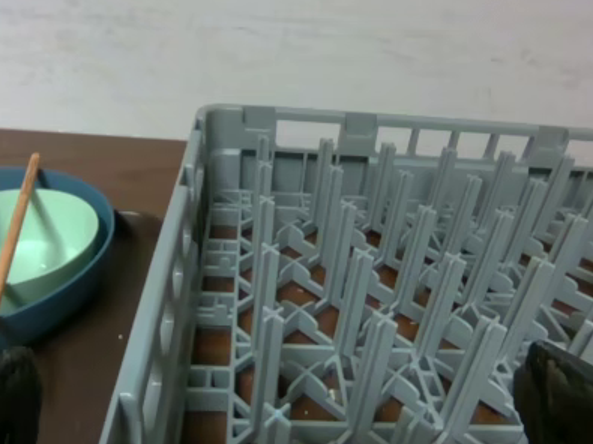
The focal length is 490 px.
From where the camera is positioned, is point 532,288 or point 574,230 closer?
point 532,288

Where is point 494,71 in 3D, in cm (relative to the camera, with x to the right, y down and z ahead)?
(23.6, -18.1, 58.8)

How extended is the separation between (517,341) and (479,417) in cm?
5.5

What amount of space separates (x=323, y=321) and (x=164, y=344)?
151 millimetres

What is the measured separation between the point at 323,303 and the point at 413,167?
167 millimetres

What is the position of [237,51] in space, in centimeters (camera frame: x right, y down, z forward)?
(-6.8, -19.7, 55.5)

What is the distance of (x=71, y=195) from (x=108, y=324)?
104mm

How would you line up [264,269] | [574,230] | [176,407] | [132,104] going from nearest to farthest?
[176,407], [264,269], [574,230], [132,104]

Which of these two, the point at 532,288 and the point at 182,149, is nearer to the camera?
the point at 532,288

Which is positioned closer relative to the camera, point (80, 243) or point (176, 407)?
point (176, 407)

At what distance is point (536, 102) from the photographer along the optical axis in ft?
2.007

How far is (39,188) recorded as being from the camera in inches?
14.75

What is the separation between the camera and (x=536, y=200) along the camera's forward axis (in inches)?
16.47

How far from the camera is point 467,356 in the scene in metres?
0.263

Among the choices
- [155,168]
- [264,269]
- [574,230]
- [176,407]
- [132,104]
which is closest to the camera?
[176,407]

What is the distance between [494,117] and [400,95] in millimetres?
126

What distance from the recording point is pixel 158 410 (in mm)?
202

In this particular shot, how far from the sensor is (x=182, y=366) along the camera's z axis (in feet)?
0.874

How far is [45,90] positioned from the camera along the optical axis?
56.1 centimetres

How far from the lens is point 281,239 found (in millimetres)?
421

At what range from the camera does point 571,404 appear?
82 millimetres

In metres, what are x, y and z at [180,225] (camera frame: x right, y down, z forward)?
(-0.064, 0.002, 0.267)

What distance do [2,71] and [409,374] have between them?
1.807ft
